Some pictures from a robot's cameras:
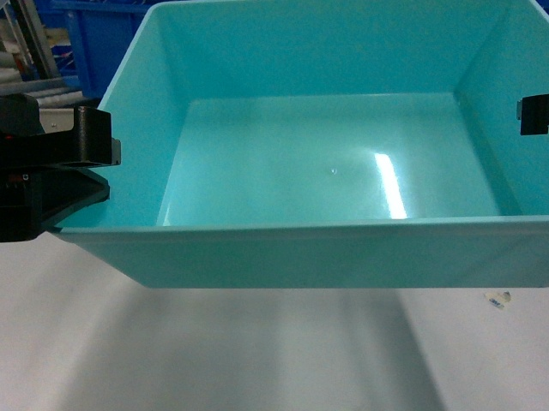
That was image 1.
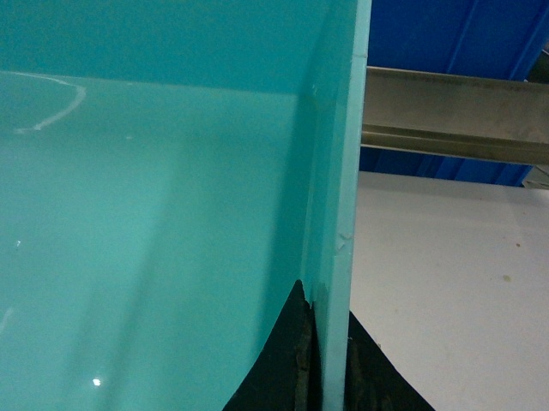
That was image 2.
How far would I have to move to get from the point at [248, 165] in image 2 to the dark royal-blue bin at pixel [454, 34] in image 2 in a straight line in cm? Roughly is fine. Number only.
29
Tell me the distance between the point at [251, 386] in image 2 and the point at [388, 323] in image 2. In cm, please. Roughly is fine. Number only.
34
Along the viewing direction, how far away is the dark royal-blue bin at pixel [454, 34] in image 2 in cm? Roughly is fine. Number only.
35
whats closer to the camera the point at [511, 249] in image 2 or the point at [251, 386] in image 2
point at [251, 386] in image 2
